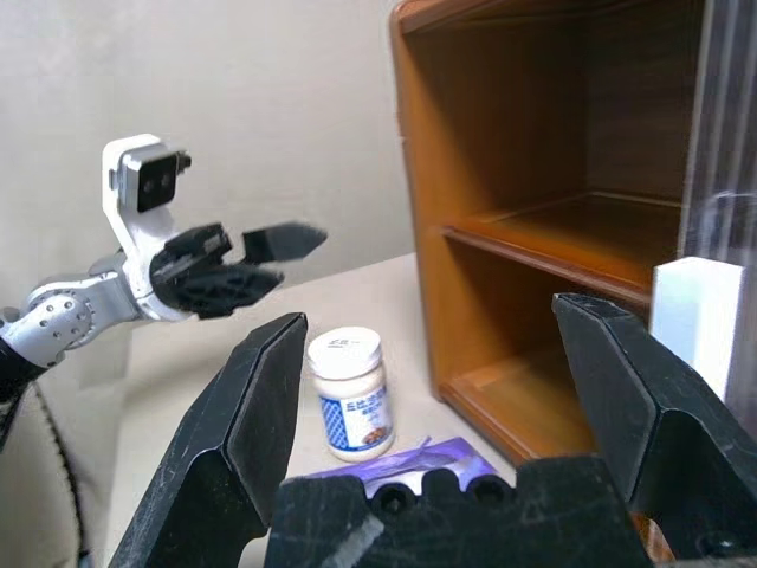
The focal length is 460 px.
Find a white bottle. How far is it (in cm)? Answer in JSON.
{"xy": [345, 361], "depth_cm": 32.6}
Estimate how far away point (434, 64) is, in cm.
31.5
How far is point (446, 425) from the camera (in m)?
0.38
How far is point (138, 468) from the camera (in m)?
0.33
